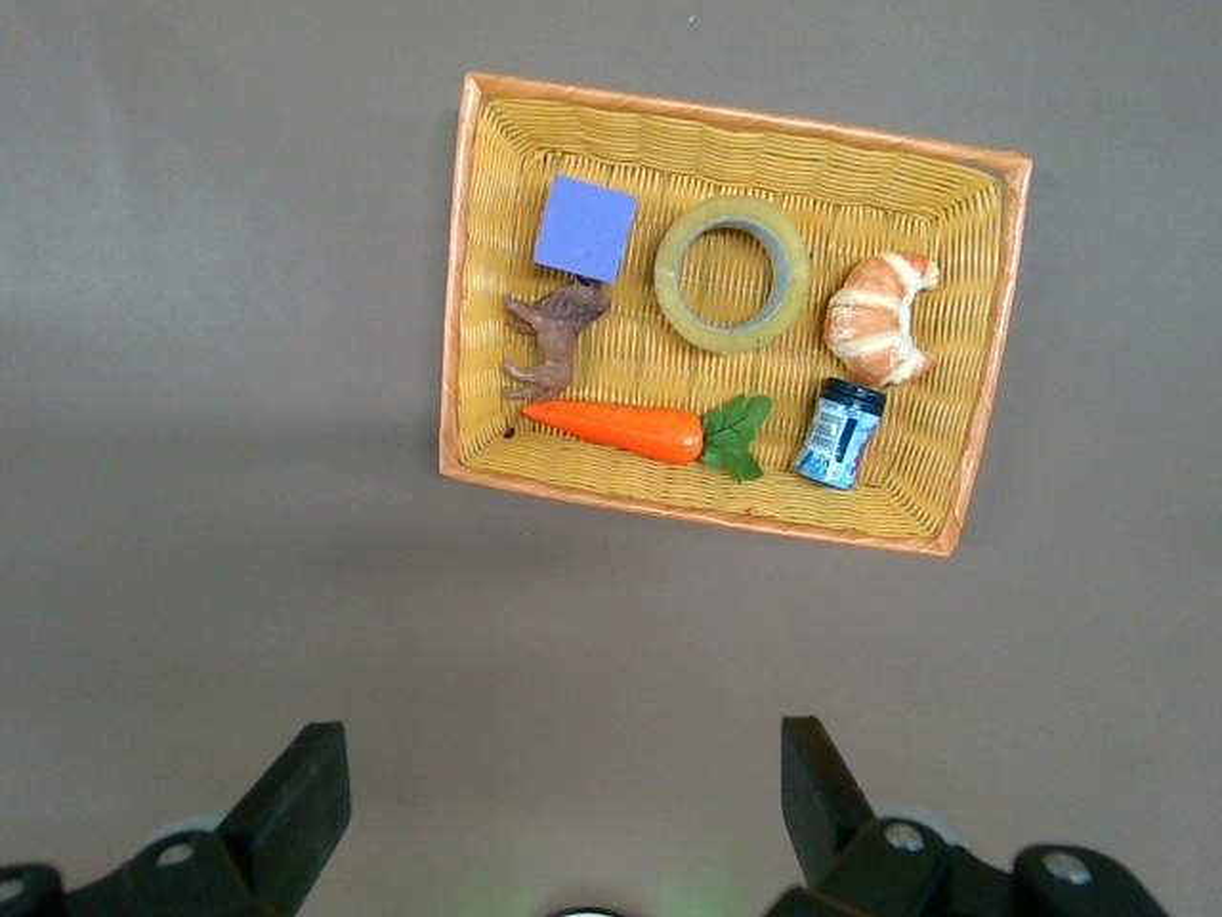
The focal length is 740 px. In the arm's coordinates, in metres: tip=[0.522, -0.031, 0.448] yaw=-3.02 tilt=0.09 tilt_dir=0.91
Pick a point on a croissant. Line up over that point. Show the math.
Croissant: pixel (867, 333)
Going straight down, the gripper lands at: (629, 441)
Error right in the picture: about 0.174 m
Error up in the picture: about 0.081 m
Picture right, in the arm's axes = (cos(yaw), sin(yaw)) = (cos(-3.02), sin(-3.02)) = (-0.993, -0.121)
Picture up, in the arm's axes = (-sin(yaw), cos(yaw)) = (0.121, -0.993)
Move = error right * picture right + error up * picture up = 0.174 * (-0.993, -0.121) + 0.081 * (0.121, -0.993) = (-0.163, -0.101) m
New position = tip + move = (0.522, -0.031) + (-0.163, -0.101) = (0.359, -0.132) m
Length of the move = sqrt((-0.163)^2 + (-0.101)^2) = 0.192 m
Lined up before moving (within 0.02 m)? 0.192 >= 0.02, so no
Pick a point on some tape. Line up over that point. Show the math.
Tape: pixel (728, 211)
Going straight down, the gripper lands at: (629, 441)
Error right in the picture: about 0.073 m
Error up in the picture: about 0.168 m
Picture right, in the arm's axes = (cos(yaw), sin(yaw)) = (cos(-3.02), sin(-3.02)) = (-0.993, -0.121)
Picture up, in the arm's axes = (-sin(yaw), cos(yaw)) = (0.121, -0.993)
Move = error right * picture right + error up * picture up = 0.073 * (-0.993, -0.121) + 0.168 * (0.121, -0.993) = (-0.052, -0.176) m
New position = tip + move = (0.522, -0.031) + (-0.052, -0.176) = (0.470, -0.207) m
Length of the move = sqrt((-0.052)^2 + (-0.176)^2) = 0.184 m
Lined up before moving (within 0.02 m)? 0.184 >= 0.02, so no
